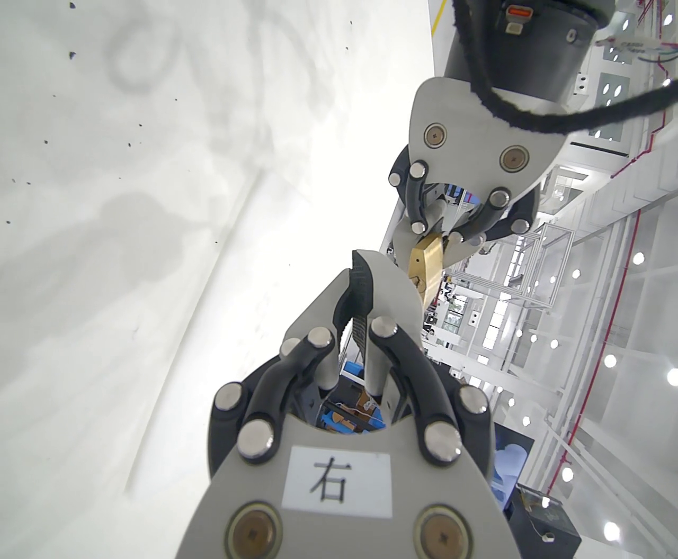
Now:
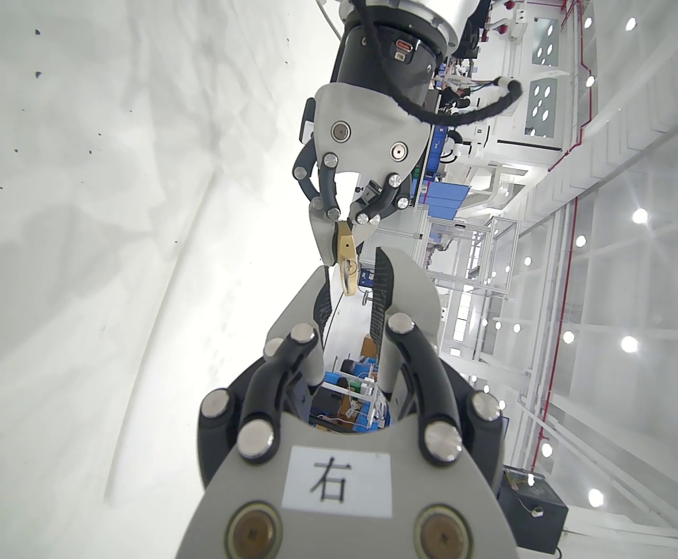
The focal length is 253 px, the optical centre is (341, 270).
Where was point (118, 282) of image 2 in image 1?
[154, 283]
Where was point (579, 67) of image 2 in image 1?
[655, 67]
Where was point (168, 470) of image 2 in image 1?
[190, 464]
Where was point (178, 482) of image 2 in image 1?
[198, 474]
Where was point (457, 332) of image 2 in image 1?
[488, 340]
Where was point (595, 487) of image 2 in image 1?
[612, 520]
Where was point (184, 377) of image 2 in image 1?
[213, 376]
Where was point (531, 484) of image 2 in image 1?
[544, 506]
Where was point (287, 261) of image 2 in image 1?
[325, 262]
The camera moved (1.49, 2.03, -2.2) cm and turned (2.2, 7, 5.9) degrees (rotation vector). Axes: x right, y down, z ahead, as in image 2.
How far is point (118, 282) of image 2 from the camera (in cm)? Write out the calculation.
Match in image 1: (154, 283)
Lens distortion: too large to triangulate
Estimated depth ≈ 17.0 cm
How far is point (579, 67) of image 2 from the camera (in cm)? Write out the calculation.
Match in image 1: (655, 67)
Lens distortion: too large to triangulate
Estimated depth ≈ 478.4 cm
